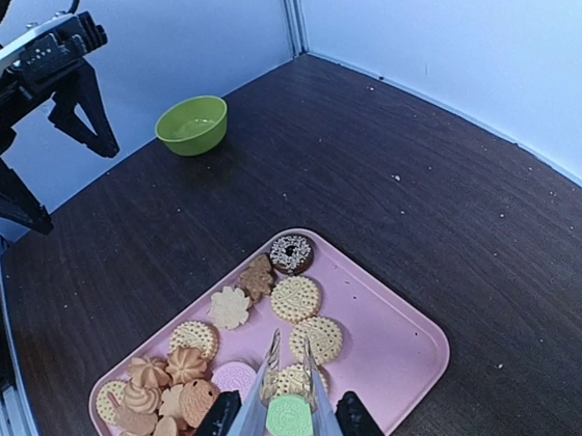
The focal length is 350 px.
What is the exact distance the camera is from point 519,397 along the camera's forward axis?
0.242 m

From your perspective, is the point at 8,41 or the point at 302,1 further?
the point at 302,1

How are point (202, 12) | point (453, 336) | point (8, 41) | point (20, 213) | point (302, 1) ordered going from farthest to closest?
point (302, 1)
point (202, 12)
point (8, 41)
point (453, 336)
point (20, 213)

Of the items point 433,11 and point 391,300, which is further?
point 433,11

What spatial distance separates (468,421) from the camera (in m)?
0.241

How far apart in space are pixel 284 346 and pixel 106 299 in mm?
225

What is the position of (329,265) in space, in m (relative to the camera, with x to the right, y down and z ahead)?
(0.040, 0.049, 0.360)

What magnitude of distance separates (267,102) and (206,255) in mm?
307

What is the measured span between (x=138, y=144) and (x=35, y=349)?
400 millimetres

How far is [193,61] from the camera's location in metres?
0.589

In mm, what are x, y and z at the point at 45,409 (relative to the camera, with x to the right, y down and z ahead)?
(-277, 217, 289)

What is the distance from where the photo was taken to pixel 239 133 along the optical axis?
0.532m

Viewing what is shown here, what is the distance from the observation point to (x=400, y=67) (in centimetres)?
55.5

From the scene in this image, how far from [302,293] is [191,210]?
0.196 meters

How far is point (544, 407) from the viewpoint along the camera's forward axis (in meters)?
0.229

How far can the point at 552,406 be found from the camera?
22.7 centimetres

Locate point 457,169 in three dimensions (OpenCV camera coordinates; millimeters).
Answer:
(215, -62, 418)

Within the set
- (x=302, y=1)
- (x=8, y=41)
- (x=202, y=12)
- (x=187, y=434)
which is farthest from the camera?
(x=302, y=1)

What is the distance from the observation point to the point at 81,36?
14.8 centimetres

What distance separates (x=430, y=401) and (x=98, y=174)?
1.996 feet

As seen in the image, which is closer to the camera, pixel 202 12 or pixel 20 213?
pixel 20 213

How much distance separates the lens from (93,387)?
30.5 centimetres

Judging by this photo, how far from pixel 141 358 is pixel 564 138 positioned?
1.899 ft
